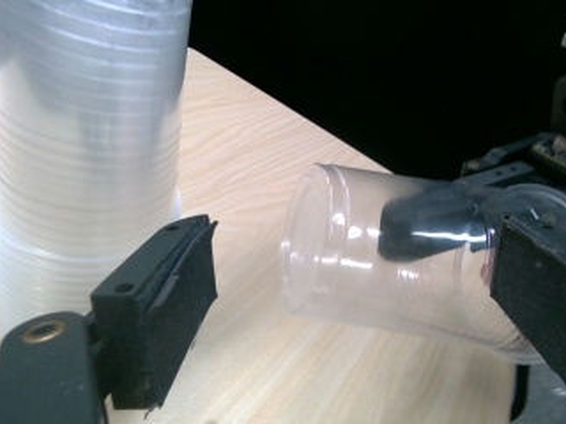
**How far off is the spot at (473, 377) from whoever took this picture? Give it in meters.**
Its depth is about 0.275 m.

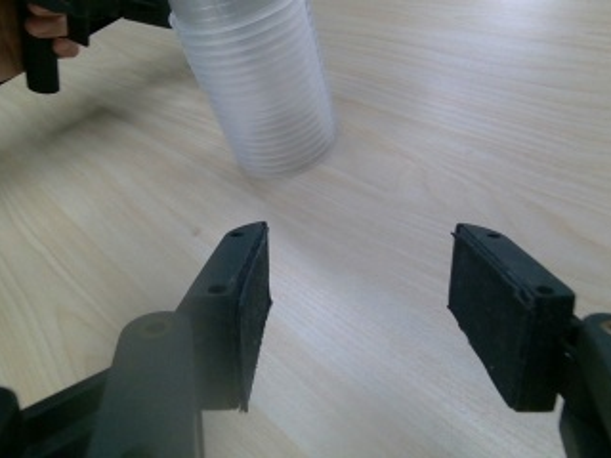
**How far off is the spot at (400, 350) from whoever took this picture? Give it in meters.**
Its depth is about 0.166 m.

